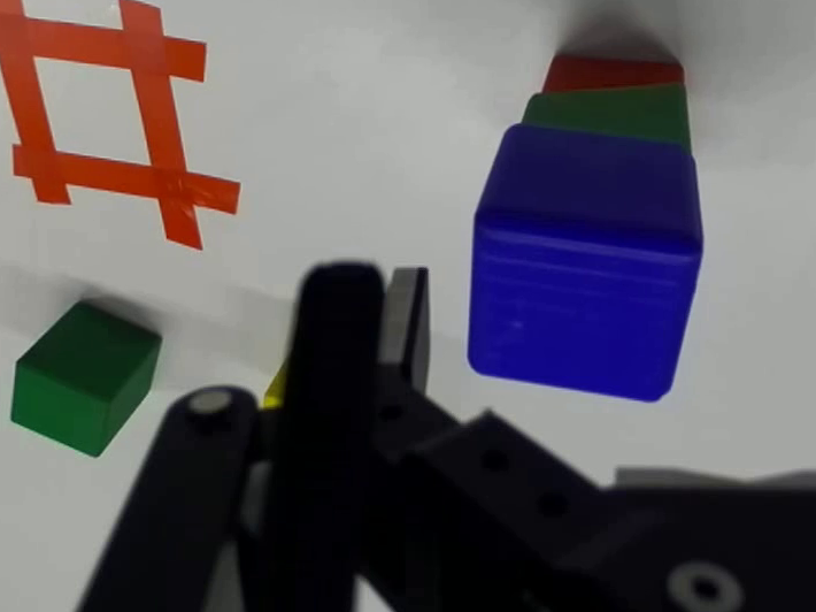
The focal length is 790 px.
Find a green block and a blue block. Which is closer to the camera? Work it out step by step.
Green block: pixel (86, 369), depth ≈ 39.9 cm
Blue block: pixel (586, 231), depth ≈ 17.0 cm
Depths: 17.0 < 39.9
Closer to the camera: blue block
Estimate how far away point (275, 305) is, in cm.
40.2
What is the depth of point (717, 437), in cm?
39.5
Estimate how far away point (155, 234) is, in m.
0.391
